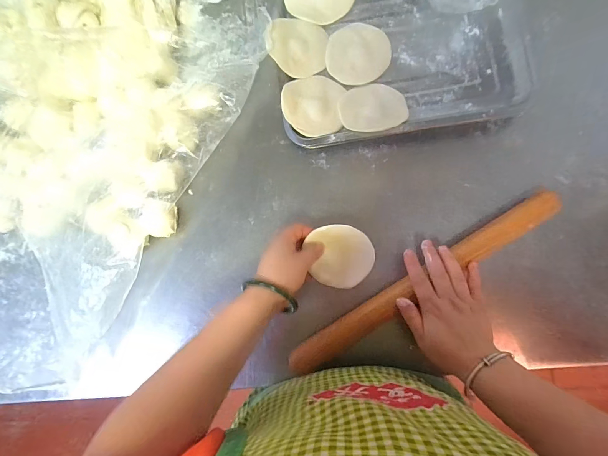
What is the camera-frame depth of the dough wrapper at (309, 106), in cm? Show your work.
Edge pixels: (281, 91), (346, 91)
Actual size across the view ≈ 9.4 cm
Apparent size = 346 − 281 = 65 px
Focal length ≈ 300 px
Depth = focal length × actual size / apparent size = 300 × 9.4 / 65 = 43.4 cm
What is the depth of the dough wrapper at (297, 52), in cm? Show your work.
Edge pixels: (267, 41), (327, 41)
Actual size across the view ≈ 8.9 cm
Apparent size = 327 − 267 = 60 px
Depth = focal length × actual size / apparent size = 300 × 8.9 / 60 = 44.5 cm
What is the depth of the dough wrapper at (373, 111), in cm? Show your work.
Edge pixels: (337, 108), (408, 108)
Actual size across the view ≈ 9.9 cm
Apparent size = 408 − 337 = 71 px
Depth = focal length × actual size / apparent size = 300 × 9.9 / 71 = 41.8 cm
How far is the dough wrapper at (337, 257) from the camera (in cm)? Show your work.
Edge pixels: (304, 243), (371, 243)
Actual size across the view ≈ 8.9 cm
Apparent size = 371 − 304 = 67 px
Depth = focal length × actual size / apparent size = 300 × 8.9 / 67 = 39.9 cm
